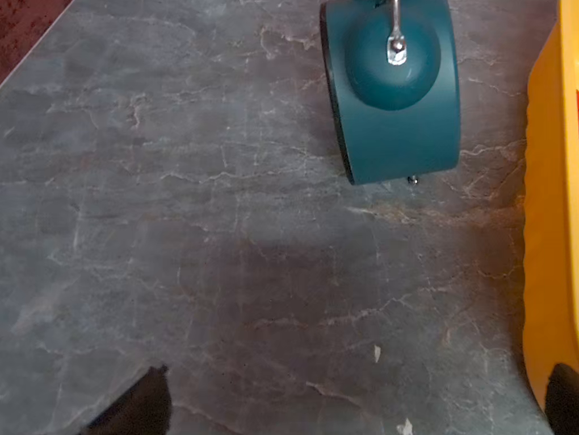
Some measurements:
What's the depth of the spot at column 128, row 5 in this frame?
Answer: The depth is 10.7 inches.
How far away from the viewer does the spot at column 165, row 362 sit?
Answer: The camera is 7.2 inches from the spot at column 165, row 362.
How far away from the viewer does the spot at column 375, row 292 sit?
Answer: 7.2 inches.
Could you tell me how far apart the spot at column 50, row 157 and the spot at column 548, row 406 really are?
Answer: Around 9.6 inches.
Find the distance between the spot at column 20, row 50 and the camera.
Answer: 12.4 inches.
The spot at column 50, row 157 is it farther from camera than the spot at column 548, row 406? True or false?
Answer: True
